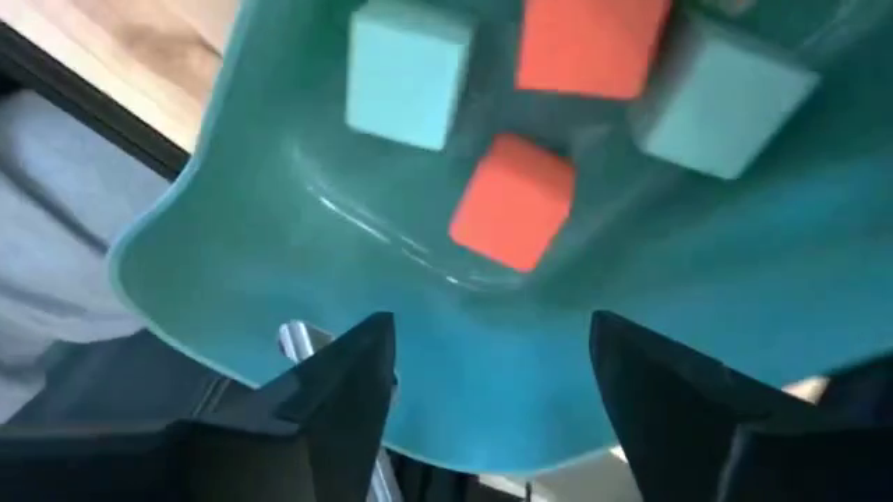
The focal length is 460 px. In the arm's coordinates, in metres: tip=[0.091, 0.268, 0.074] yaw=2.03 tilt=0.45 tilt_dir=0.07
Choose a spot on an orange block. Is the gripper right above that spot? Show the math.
Orange block: pixel (512, 211)
Where the gripper would land: (516, 207)
Offset right in the image ≈ -0.001 m
Offset up in the image ≈ -0.002 m
Image right, in the arm's axes = (cos(yaw), sin(yaw)) = (cos(2.03), sin(2.03)) = (-0.443, 0.896)
Image up, in the arm's axes = (-sin(yaw), cos(yaw)) = (-0.896, -0.443)
Move = offset right * image right + offset up * image up = -0.001 * (-0.443, 0.896) + (-0.002) * (-0.896, -0.443) = (0.002, 0.000) m
Goal = tip + move = (0.091, 0.268) + (0.002, 0.000) = (0.093, 0.268) m
Length of the move = sqrt(0.002^2 + 0.000^2) = 0.002 m
Lined up (within 0.02 m)? 0.002 < 0.02, so yes
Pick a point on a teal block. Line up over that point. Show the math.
Teal block: pixel (410, 36)
Where the gripper would land: (516, 207)
Offset right in the image ≈ -0.030 m
Offset up in the image ≈ 0.050 m
Image right, in the arm's axes = (cos(yaw), sin(yaw)) = (cos(2.03), sin(2.03)) = (-0.443, 0.896)
Image up, in the arm's axes = (-sin(yaw), cos(yaw)) = (-0.896, -0.443)
Move = offset right * image right + offset up * image up = -0.030 * (-0.443, 0.896) + 0.050 * (-0.896, -0.443) = (-0.032, -0.049) m
Goal = tip + move = (0.091, 0.268) + (-0.032, -0.049) = (0.059, 0.219) m
Length of the move = sqrt((-0.032)^2 + (-0.049)^2) = 0.059 m
Lined up before the move (within 0.02 m)? 0.059 >= 0.02, so no
